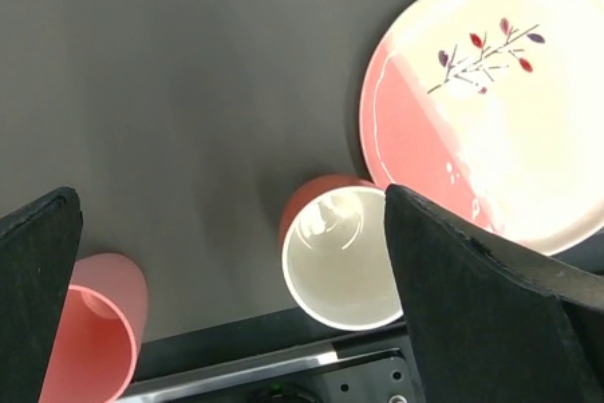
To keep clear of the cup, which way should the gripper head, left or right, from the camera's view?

right

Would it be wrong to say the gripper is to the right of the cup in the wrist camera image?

no

